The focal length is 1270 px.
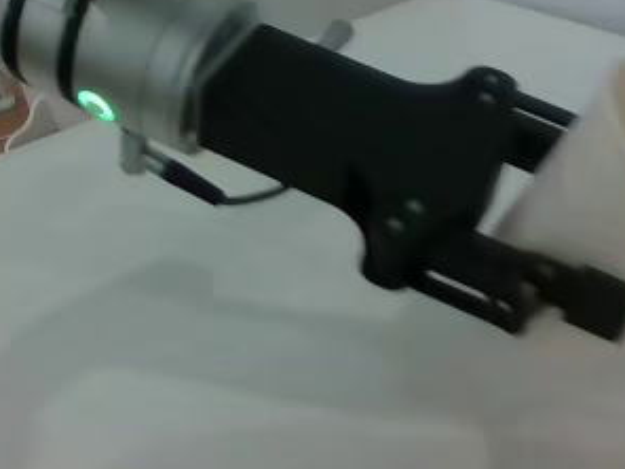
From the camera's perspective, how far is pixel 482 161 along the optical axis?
0.372m

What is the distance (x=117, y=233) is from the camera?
2.193 ft

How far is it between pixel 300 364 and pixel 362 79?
0.174m

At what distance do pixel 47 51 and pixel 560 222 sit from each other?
0.163 meters

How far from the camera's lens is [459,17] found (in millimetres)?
848

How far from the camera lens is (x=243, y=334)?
0.552 meters

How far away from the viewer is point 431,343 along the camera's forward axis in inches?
20.29

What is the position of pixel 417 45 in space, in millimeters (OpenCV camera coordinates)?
(67, -121, 822)

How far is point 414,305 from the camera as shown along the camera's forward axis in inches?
21.43

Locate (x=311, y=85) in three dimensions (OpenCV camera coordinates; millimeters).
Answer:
(0, -45, 381)

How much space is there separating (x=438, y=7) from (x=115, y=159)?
0.258 m

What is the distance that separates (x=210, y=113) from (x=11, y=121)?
251.7cm

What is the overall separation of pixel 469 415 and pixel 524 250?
0.386 ft

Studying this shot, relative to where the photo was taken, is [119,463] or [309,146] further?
[119,463]

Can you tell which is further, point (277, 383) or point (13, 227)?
point (13, 227)

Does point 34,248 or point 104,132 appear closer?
point 34,248

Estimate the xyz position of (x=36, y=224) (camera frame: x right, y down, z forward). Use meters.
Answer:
(-0.153, -0.005, 0.702)

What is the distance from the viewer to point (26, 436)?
1.692ft

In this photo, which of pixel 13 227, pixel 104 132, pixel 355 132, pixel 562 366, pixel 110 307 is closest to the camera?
pixel 355 132

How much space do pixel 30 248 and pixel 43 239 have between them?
0.034 feet

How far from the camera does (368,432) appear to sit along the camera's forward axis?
473 mm

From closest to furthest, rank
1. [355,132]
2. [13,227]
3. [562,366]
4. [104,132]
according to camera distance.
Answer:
[355,132] < [562,366] < [13,227] < [104,132]

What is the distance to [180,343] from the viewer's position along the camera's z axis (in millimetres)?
556
